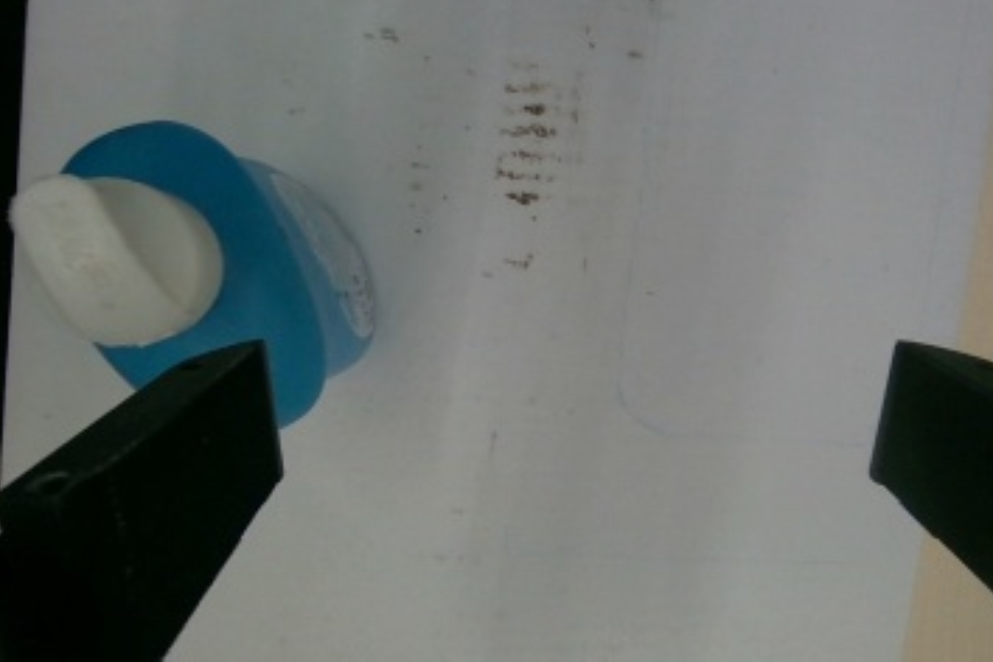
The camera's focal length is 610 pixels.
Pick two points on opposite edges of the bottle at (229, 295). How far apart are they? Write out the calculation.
Actual size ≈ 8.0 cm
Edge pixels: (83, 149), (321, 387)
Size in the image = √((321 − 83)² + (387 − 149)²) = 337 px
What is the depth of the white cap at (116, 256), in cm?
11.6
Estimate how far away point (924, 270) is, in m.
0.348
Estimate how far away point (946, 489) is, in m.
0.082
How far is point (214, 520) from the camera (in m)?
0.078
